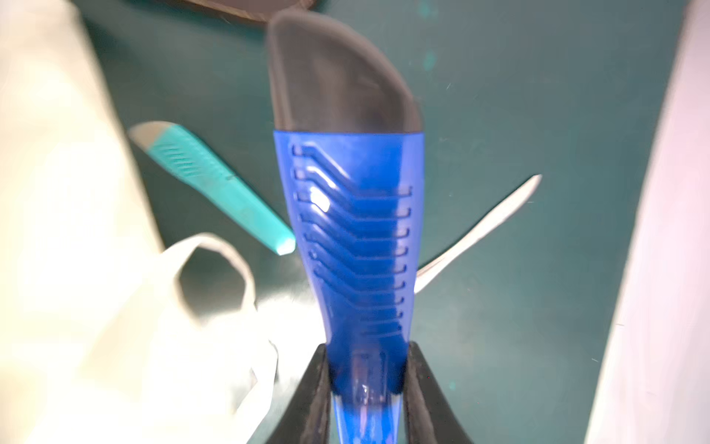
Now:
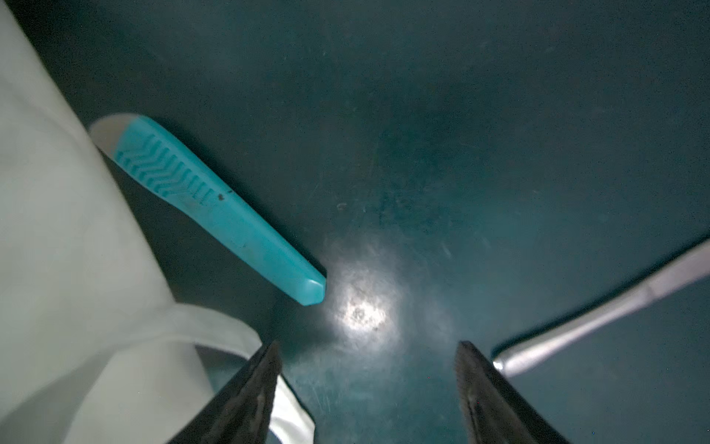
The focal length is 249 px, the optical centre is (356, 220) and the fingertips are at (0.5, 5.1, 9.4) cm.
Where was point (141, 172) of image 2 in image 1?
[172, 159]
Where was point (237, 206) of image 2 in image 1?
[238, 185]
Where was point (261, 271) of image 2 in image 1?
[253, 230]
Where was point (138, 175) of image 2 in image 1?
[168, 161]
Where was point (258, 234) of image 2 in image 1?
[251, 204]
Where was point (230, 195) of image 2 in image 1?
[233, 178]
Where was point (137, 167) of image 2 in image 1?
[169, 156]
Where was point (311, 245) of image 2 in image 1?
[285, 214]
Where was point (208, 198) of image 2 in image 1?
[219, 179]
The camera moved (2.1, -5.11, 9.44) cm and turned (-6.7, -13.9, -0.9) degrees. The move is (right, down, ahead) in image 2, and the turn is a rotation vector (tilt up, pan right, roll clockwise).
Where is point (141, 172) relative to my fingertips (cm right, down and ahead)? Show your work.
Same point in image 1: (172, 159)
Lens distortion: small
Without the rotation = (172, 159) rotated by (6.7, 13.9, 0.9) degrees = (249, 135)
Parallax in x = 249 - 141 = 108 px
Pixels from centre = 249 - 356 = -107 px
Depth = (focal length · move right - pixels from centre · move ahead) / parallax = (249 · 2.1 - (-107) · 9.44) / 108 = (522.9 - (-1010.08)) / 108 = 1532.98 / 108 = 14.2 cm
Right of the camera ≈ -12.3 cm
Down from the camera ≈ -2.5 cm
From the fingertips = (right, down, depth) - fingertips = (-12.3, -2.5, 14.2) - (0.5, 5.1, 9.4) = (-12.8, -7.6, 4.8) cm
Is that point where the fingertips would close? no
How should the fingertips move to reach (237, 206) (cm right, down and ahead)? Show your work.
Same point in image 1: (238, 185)
Lens distortion: small
Without the rotation = (238, 185) rotated by (6.7, 13.9, 0.9) degrees = (305, 157)
Parallax in x = 305 - 237 = 68 px
Pixels from centre = 305 - 356 = -51 px
Depth = (focal length · move right - pixels from centre · move ahead) / parallax = (249 · 2.1 - (-51) · 9.44) / 68 = (522.9 - (-481.44)) / 68 = 1004.34 / 68 = 14.8 cm
Right of the camera = (x - centre x) · depth / focal length = (237 - 356) · 14.8 / 249 = -7.1 cm
Down from the camera = (y - centre y) · depth / focal length = (206 - 220) · 14.8 / 249 = -0.8 cm
From the fingertips = (right, down, depth) - fingertips = (-7.1, -0.8, 14.8) - (0.5, 5.1, 9.4) = (-7.6, -5.9, 5.4) cm
Is that point where the fingertips would close? no
